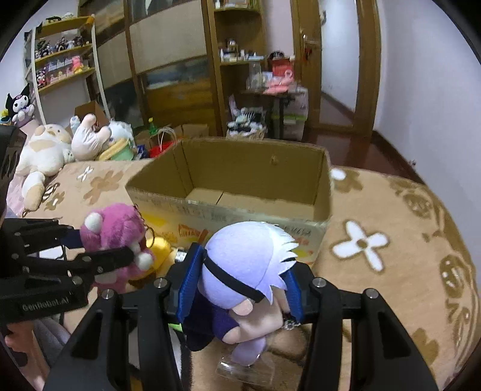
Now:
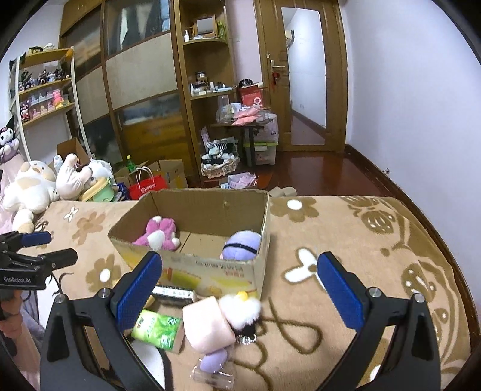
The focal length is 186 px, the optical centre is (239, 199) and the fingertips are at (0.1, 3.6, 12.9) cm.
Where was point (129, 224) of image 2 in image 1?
[153, 175]
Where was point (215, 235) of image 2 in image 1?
[255, 197]
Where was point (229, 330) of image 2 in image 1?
[277, 311]
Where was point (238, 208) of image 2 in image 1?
[288, 166]
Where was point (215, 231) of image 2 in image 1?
[256, 192]
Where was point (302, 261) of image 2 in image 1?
[351, 235]
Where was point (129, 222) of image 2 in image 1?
[152, 174]
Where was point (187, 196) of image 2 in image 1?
[225, 148]
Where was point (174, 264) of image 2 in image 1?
[214, 225]
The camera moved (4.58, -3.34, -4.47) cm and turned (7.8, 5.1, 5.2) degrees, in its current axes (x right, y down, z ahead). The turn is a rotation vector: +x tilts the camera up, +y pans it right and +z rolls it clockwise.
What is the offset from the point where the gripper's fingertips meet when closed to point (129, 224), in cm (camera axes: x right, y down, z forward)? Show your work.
In image 1: (153, 175)
Lens distortion: too large to triangulate
Depth ~ 29.6 cm
Right of the camera ~ -20.2 cm
Down from the camera ~ 4.5 cm
Offset = (right, down, depth) - fingertips = (-20.2, 4.5, 29.6) - (0.1, 3.6, 12.9) = (-20.3, 0.9, 16.7) cm
Would the fingertips close on that exact spot? no
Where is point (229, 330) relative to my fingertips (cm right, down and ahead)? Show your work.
In image 1: (277, 311)
Lens distortion: too large to triangulate
Depth ~ 17.1 cm
Right of the camera ~ -1.2 cm
Down from the camera ~ 14.8 cm
Offset = (right, down, depth) - fingertips = (-1.2, 14.8, 17.1) - (0.1, 3.6, 12.9) = (-1.3, 11.2, 4.2) cm
Would the fingertips close on that exact spot? no
